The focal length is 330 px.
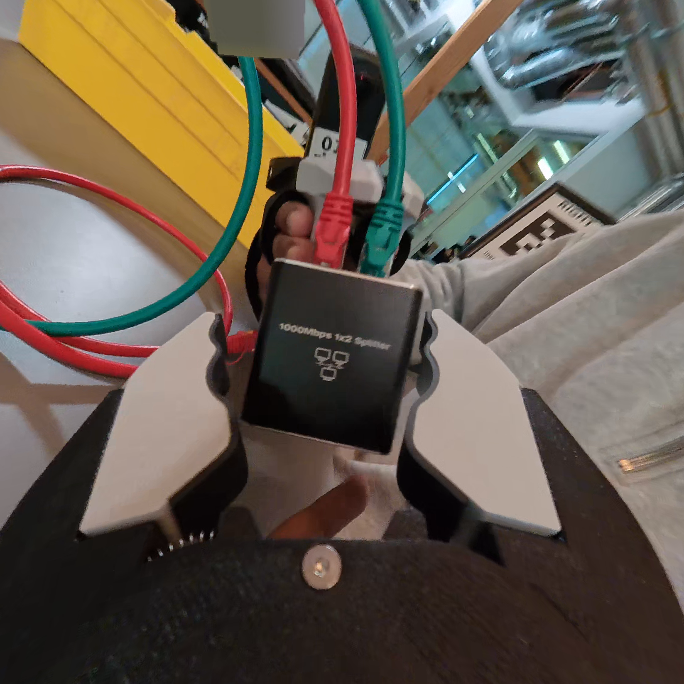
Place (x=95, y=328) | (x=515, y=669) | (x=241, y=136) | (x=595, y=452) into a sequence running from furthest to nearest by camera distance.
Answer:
(x=241, y=136)
(x=595, y=452)
(x=95, y=328)
(x=515, y=669)

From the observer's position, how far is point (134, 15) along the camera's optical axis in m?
0.264

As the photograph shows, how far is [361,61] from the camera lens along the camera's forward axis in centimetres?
21.2

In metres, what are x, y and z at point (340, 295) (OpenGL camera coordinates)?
(-0.001, 0.014, -0.100)

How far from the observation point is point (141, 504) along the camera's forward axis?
61mm

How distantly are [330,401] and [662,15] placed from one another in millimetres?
2976

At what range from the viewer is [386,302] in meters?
0.100

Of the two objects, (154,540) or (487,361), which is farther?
(487,361)

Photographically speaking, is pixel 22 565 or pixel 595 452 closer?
pixel 22 565

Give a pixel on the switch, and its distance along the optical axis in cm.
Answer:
(334,363), 10.0 cm

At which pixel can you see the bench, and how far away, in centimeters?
[36, 242], 16.5 centimeters

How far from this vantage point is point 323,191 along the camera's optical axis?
13.9 centimetres

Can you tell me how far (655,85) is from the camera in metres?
2.170

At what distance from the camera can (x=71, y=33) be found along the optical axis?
272 millimetres

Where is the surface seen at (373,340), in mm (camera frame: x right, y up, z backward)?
(9, 1, -100)

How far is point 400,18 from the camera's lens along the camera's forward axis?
4694 millimetres

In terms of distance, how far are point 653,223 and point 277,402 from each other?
14.43 inches

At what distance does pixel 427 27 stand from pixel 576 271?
4914 millimetres

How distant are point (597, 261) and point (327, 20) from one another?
0.311 meters
